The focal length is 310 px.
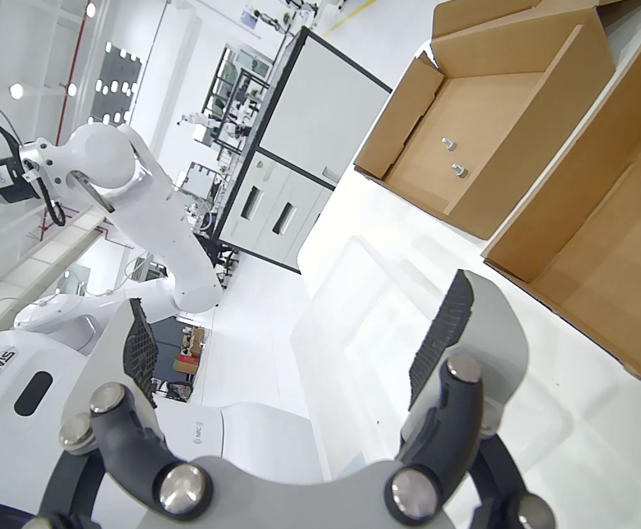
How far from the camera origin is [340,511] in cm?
5.4

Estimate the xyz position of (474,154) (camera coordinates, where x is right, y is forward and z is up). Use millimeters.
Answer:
(206, 430, 148)

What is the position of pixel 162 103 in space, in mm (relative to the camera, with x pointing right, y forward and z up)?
(-2796, 5276, 2810)

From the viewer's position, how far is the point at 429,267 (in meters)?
0.424

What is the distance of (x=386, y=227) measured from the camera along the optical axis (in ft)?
1.808

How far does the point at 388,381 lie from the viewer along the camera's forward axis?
0.404 metres

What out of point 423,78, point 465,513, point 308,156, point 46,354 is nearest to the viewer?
point 465,513

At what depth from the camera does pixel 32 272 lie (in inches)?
188.31

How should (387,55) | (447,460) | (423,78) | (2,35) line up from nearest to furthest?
1. (447,460)
2. (423,78)
3. (387,55)
4. (2,35)

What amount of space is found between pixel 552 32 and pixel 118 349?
18.65 inches

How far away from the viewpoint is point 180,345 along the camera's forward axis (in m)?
4.710

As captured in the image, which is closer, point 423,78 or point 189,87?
point 423,78

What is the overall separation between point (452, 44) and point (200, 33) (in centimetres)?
617.6

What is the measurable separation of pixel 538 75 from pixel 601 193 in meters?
0.207

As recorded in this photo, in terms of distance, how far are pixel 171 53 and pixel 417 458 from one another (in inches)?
262.40

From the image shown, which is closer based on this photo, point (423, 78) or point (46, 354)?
point (46, 354)

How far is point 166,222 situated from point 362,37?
3781 mm

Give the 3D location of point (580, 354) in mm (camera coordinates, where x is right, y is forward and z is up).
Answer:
(207, 241, -72)

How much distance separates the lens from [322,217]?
0.836 metres

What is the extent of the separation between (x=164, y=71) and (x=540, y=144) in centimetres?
644.7

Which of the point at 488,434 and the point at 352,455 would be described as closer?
the point at 488,434

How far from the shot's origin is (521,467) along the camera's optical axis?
0.240 m

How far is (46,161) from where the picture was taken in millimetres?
362
